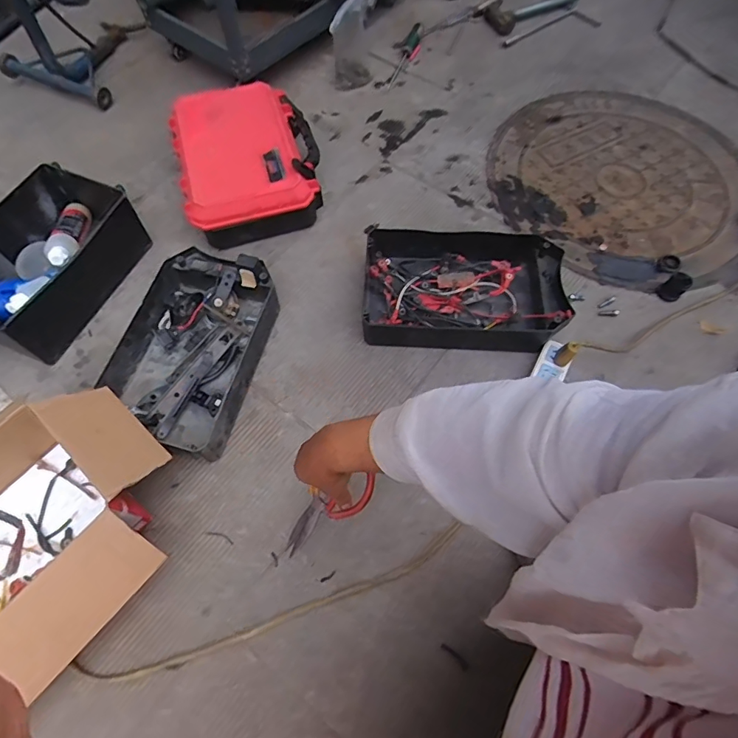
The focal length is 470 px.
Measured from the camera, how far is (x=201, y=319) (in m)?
0.880

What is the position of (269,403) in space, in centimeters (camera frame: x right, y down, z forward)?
(-17.5, 6.0, 81.9)

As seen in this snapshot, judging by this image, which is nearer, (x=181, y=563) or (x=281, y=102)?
(x=181, y=563)

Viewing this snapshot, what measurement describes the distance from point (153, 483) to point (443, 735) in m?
0.554

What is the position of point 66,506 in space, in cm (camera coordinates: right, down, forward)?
(-46.3, 21.1, 71.7)

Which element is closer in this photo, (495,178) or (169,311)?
(169,311)

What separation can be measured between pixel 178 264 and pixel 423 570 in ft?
2.244

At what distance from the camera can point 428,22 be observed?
1421mm

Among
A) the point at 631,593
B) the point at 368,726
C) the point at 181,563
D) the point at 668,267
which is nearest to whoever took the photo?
the point at 631,593

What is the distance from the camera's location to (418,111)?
121.7 centimetres

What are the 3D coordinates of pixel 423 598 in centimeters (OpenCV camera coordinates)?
(8.0, 33.2, 67.7)

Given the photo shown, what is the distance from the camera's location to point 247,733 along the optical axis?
611 mm

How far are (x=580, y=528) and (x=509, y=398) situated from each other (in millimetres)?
123

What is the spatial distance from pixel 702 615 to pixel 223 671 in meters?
0.655

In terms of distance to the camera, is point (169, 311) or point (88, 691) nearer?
point (88, 691)

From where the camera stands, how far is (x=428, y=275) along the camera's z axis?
0.915 meters

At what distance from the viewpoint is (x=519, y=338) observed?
2.715 ft

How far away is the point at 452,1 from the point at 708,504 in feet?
5.387

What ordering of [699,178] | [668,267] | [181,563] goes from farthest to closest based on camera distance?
1. [699,178]
2. [668,267]
3. [181,563]

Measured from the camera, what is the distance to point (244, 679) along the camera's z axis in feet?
2.094

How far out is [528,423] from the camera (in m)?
0.331

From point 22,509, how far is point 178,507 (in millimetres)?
230

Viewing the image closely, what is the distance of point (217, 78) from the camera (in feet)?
3.996
